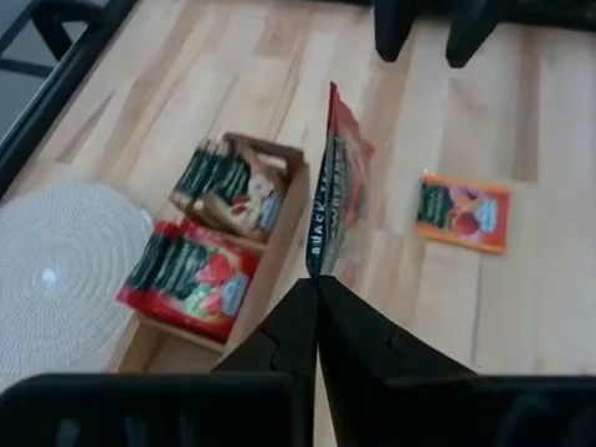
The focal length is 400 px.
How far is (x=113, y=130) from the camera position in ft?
1.37

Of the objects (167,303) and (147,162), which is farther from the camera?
(147,162)

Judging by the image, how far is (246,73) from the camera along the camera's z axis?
448mm

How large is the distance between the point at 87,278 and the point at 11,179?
15.4 centimetres

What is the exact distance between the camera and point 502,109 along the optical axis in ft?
1.34

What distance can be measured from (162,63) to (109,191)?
0.598 feet

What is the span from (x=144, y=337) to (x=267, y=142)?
0.17m

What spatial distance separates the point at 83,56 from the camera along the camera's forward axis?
45.8 cm

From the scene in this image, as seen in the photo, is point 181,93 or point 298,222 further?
point 181,93

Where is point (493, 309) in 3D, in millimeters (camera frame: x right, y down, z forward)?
(151, 67, 316)

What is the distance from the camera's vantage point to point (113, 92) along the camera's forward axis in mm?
444

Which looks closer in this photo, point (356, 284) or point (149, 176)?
point (356, 284)

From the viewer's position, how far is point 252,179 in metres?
0.31

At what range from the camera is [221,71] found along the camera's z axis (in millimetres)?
452

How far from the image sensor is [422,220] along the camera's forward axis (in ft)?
1.15

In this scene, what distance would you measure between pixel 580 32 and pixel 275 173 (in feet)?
1.28

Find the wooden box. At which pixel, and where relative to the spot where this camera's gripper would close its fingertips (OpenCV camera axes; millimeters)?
(277,205), offset (-23, -35, 219)

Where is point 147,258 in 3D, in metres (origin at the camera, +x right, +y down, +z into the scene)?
(-0.105, 0.025, 0.277)
